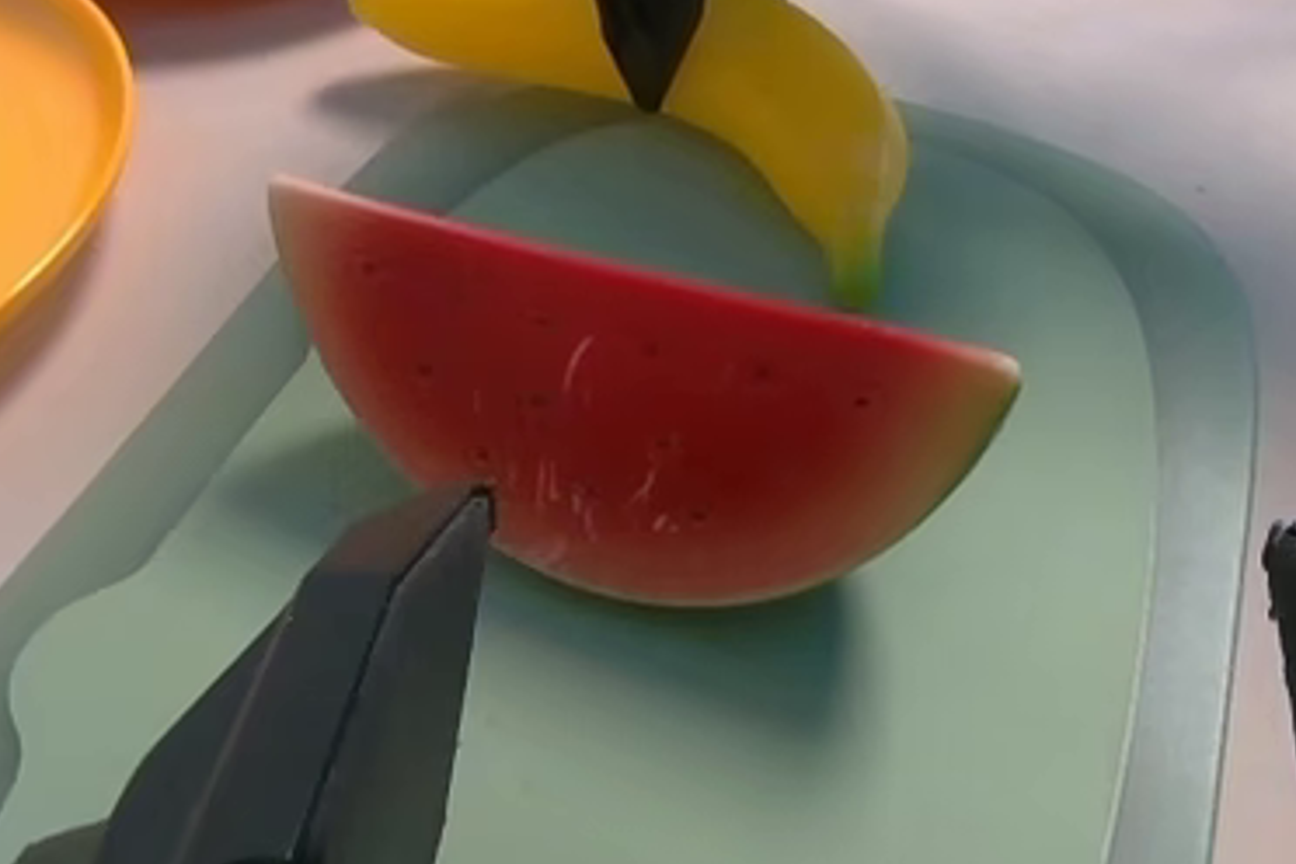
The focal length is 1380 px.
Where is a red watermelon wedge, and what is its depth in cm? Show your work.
Location: (684, 440)
Opposite edges: (322, 355), (935, 505)
Apparent span = sqrt((935 - 322)**2 + (505 - 355)**2) = 631 px
Actual span ~ 10.7 cm
Distance from the camera = focal length * actual span / apparent span = 1380 * 10.7 / 631 = 23.4 cm
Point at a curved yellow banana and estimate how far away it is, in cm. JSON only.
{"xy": [778, 88], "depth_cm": 32.2}
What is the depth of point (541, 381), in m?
0.22
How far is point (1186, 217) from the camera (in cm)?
33.6
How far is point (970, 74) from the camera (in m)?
0.37
